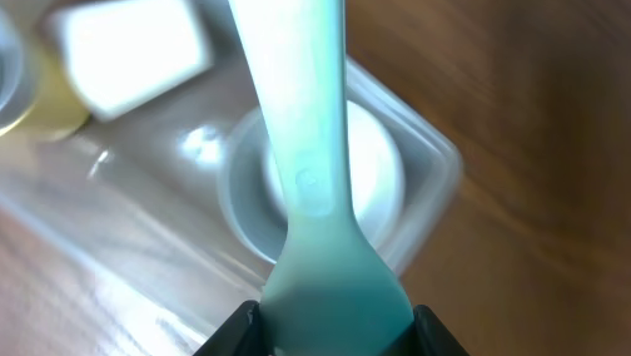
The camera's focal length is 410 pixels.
Give me the range from the camera to point (95, 188). In m, please.
0.336 meters
Could you work out the distance between point (74, 302) and point (43, 295)? In m, please.
0.026 meters
What is the distance between the camera and point (438, 77)? In m, please.
0.343 meters
is point (74, 302) further away than 0.2 meters from cam
True or false?
true
Depth to point (205, 1), please. In m, please.
0.338 meters
Point (592, 43) is how far from the camera? In m, please.
0.344 meters
What's the distance to point (43, 295) from the camera position? In m, please.
0.336 meters
